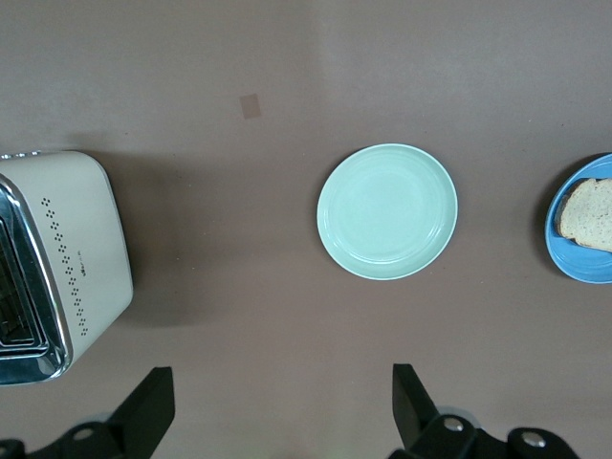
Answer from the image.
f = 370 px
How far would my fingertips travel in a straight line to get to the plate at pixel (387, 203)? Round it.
41 centimeters
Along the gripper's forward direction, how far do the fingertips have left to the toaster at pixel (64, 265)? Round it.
24 centimeters
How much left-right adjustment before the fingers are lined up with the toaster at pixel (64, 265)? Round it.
Left: 26 centimeters
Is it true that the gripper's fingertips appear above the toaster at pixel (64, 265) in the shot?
No
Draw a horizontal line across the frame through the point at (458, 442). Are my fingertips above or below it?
Above
